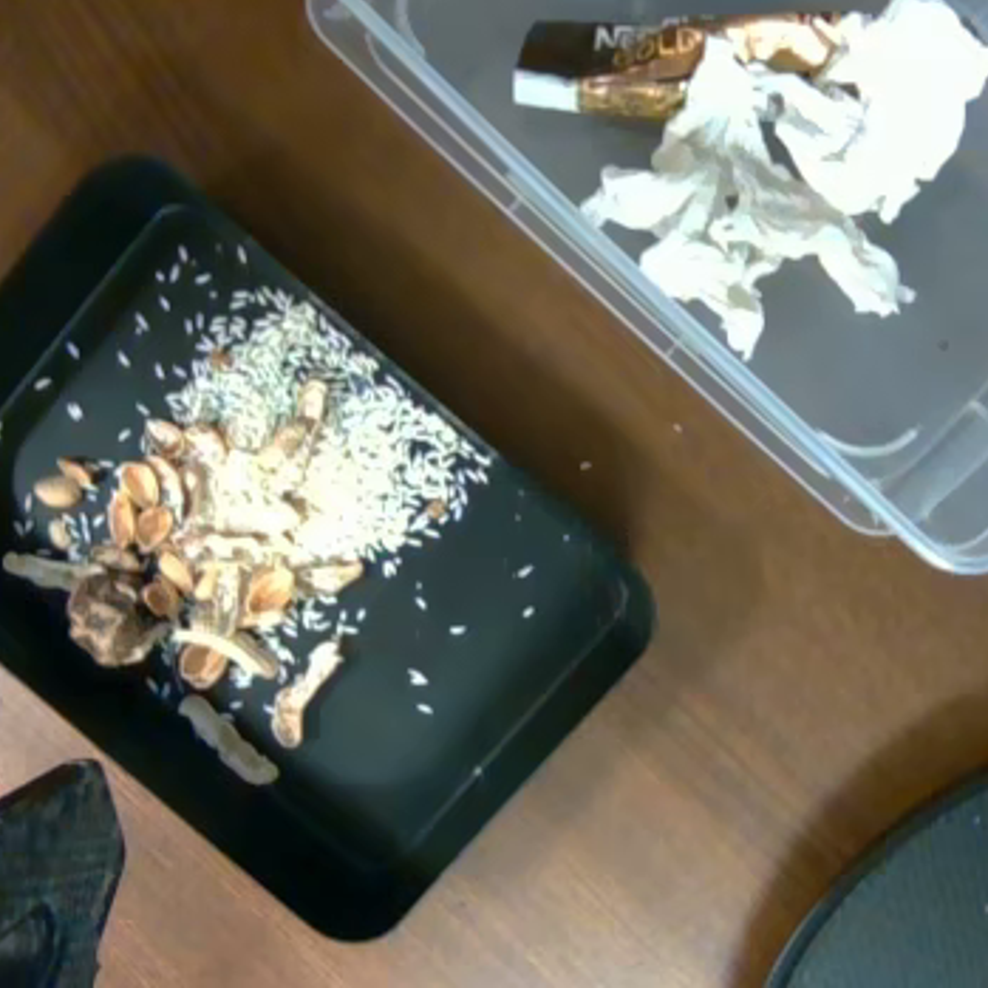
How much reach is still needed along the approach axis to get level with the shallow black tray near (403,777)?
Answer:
21.8 centimetres
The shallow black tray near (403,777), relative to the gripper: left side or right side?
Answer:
Left
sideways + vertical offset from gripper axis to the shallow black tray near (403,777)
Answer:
Left: 7.1 centimetres and down: 20.5 centimetres
